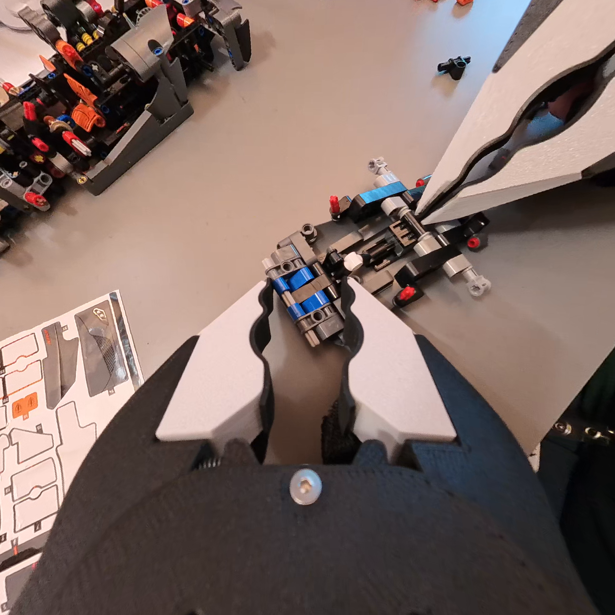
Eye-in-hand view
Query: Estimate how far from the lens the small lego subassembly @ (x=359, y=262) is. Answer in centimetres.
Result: 14.3
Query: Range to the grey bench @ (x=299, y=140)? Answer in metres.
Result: 0.194
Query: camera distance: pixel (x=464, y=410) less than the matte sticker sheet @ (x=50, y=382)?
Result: Yes
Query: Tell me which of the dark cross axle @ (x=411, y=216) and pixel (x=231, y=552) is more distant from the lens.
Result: dark cross axle @ (x=411, y=216)
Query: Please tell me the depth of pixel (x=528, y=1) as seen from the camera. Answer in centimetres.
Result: 21.3
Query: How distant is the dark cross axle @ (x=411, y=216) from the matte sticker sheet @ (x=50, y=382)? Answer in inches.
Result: 9.4
